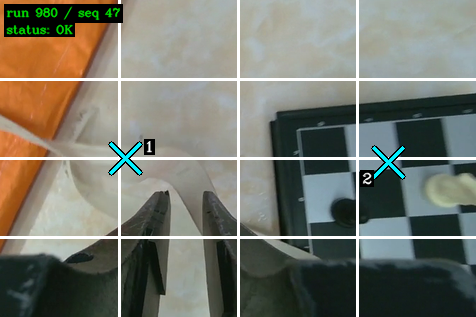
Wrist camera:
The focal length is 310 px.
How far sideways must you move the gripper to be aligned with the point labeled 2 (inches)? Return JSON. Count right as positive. {"right_in": 5.9}
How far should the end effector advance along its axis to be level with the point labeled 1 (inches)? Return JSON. {"estimate_in": 4.1}
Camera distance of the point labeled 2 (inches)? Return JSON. {"estimate_in": 8.9}
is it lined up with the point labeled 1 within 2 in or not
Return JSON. {"estimate": false}
